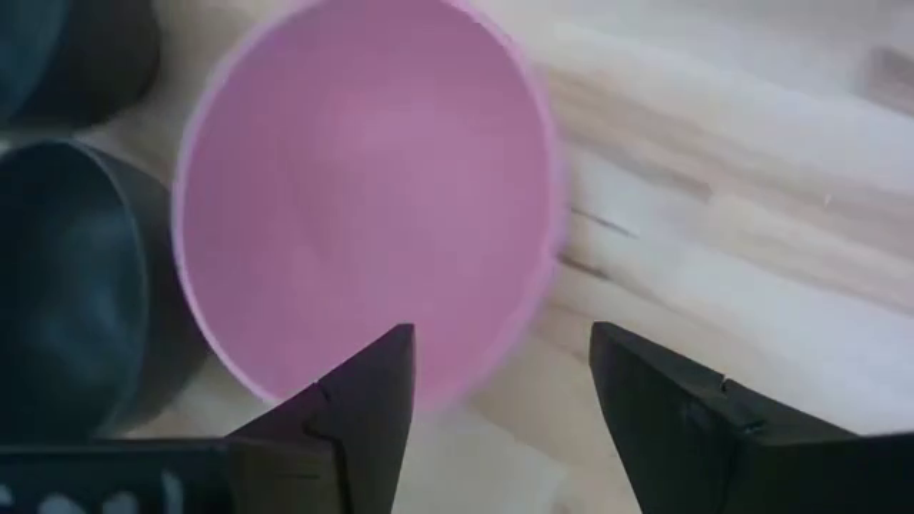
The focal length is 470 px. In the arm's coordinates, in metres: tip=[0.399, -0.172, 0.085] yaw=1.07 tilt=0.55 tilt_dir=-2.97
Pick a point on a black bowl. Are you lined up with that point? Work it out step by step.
Black bowl: pixel (103, 347)
Where the gripper would land: (562, 316)
Offset right in the picture ~ -0.244 m
Offset up in the picture ~ -0.022 m
Picture right, in the arm's axes = (cos(yaw), sin(yaw)) = (cos(1.07), sin(1.07)) = (0.480, 0.877)
Picture up, in the arm's axes = (-sin(yaw), cos(yaw)) = (-0.877, 0.480)
Move = offset right * picture right + offset up * picture up = -0.244 * (0.480, 0.877) + (-0.022) * (-0.877, 0.480) = (-0.098, -0.225) m
New position = tip + move = (0.399, -0.172) + (-0.098, -0.225) = (0.301, -0.397) m
Distance to move = sqrt((-0.098)**2 + (-0.225)**2) = 0.245 m
Lined up (within 0.02 m)? 0.245 >= 0.02, so no
